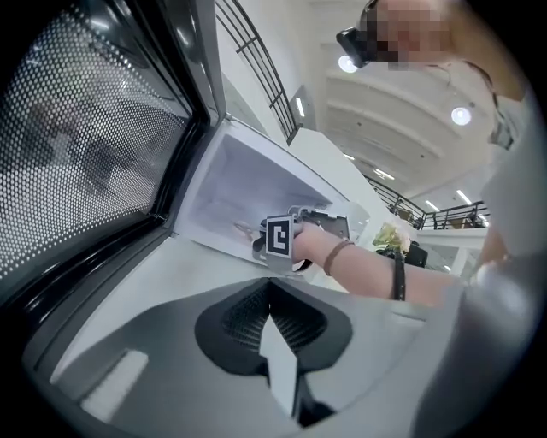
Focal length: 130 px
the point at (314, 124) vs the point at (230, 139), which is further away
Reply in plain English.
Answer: Of the point at (314, 124) and the point at (230, 139), the more remote from the camera is the point at (314, 124).
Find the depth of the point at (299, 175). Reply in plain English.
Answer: Seen from the camera, the point at (299, 175) lies at a depth of 0.252 meters.
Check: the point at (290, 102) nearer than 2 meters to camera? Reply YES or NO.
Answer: NO
